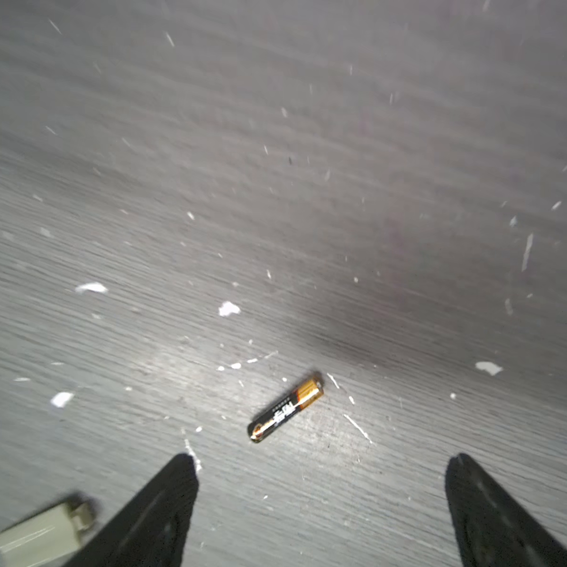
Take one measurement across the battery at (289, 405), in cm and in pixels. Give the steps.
Actual span ≈ 4.5 cm
Edges: (249, 436), (323, 379)
Span in pixels = √((323 - 249)² + (436 - 379)²) = 93 px
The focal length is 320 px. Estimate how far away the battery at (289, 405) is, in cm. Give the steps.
Depth = focal length · actual span / span in pixels = 320 · 4.5 / 93 = 15.5 cm
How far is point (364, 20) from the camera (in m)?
0.157
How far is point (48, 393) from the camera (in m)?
0.176
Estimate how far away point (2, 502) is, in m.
0.181
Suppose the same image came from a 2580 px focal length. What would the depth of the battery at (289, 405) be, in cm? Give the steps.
Depth = focal length · actual span / span in pixels = 2580 · 4.5 / 93 = 124.8 cm
